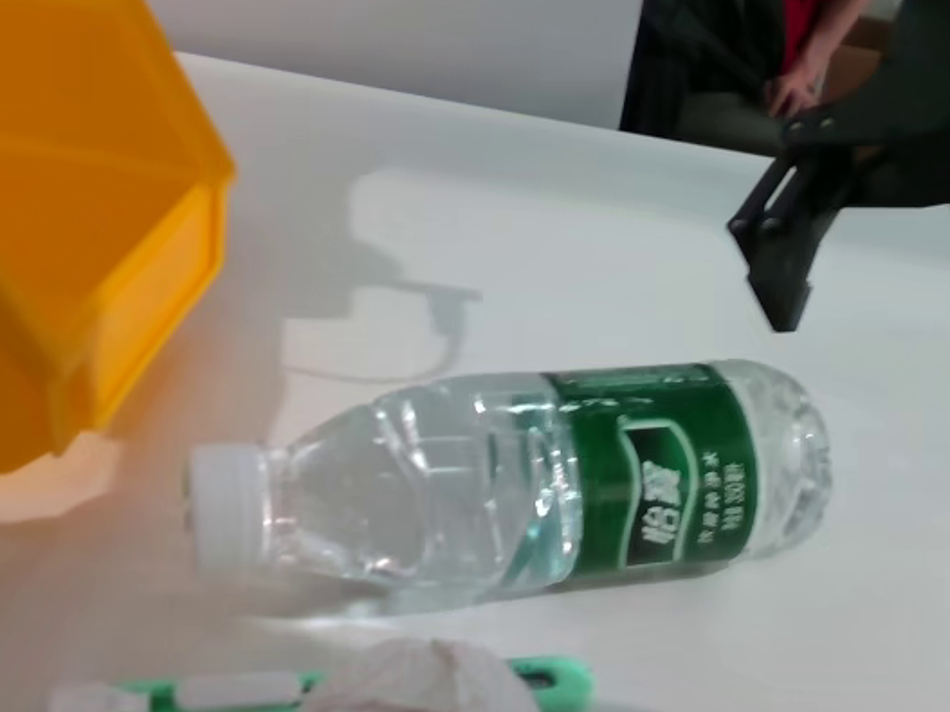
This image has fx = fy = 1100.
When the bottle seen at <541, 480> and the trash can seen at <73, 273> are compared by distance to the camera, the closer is the bottle.
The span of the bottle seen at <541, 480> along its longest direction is 0.173 metres.
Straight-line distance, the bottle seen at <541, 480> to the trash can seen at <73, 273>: 0.201 metres.
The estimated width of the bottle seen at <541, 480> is 0.061 metres.
